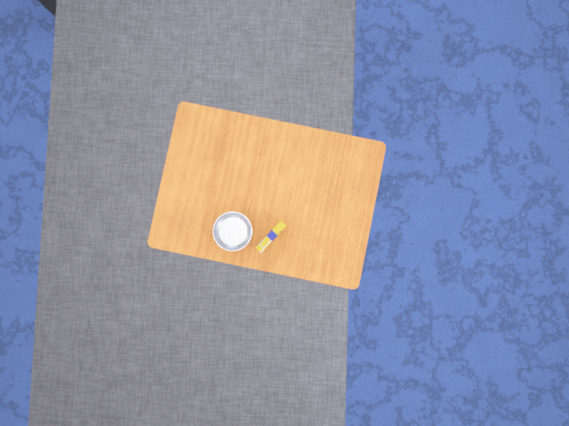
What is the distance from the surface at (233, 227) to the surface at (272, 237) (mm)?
around 85mm
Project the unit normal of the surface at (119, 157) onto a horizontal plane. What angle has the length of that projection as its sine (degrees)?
around 0°
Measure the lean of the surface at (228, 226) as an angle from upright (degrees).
around 90°
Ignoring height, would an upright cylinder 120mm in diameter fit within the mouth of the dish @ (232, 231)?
no
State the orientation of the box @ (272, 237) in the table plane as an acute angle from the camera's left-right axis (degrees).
around 47°
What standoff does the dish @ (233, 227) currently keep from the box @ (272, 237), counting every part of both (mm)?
around 17mm
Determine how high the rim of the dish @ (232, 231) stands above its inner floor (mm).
around 10mm
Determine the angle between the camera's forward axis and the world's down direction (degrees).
around 3°
